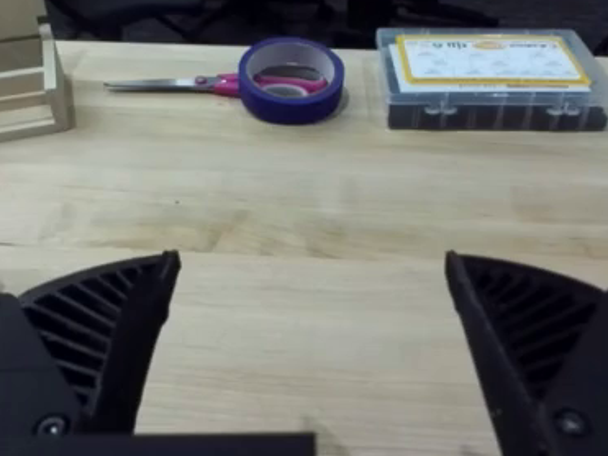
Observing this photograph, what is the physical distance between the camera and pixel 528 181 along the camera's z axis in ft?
1.522

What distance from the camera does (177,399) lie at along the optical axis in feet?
1.063

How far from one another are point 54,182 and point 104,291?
0.340 meters

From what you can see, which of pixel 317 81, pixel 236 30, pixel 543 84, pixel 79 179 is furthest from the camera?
pixel 236 30

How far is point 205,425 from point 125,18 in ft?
5.395

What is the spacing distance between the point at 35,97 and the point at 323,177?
0.872 ft

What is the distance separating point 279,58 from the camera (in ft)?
1.856

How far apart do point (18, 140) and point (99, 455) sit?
1.549ft

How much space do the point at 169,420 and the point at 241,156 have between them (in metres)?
0.236

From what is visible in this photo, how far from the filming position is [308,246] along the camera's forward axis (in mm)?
411

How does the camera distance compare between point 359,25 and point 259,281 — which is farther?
point 359,25

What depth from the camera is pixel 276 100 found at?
0.507m

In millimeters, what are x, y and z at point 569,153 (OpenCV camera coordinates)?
(219, -62, 492)

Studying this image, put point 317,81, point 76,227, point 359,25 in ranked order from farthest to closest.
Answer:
point 359,25 → point 317,81 → point 76,227

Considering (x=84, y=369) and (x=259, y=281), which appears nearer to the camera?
(x=84, y=369)

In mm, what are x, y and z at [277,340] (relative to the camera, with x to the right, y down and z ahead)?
(-15, 66, 353)

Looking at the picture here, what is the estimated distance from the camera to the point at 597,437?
10.5 centimetres

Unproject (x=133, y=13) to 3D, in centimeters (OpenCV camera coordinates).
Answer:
(-49.3, -62.0, 171.7)

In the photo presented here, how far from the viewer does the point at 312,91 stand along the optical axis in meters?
0.554

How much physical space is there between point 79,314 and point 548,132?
18.29 inches

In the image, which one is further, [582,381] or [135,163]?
[135,163]

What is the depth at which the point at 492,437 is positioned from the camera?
30.8cm

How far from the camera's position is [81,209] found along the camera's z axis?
441 mm
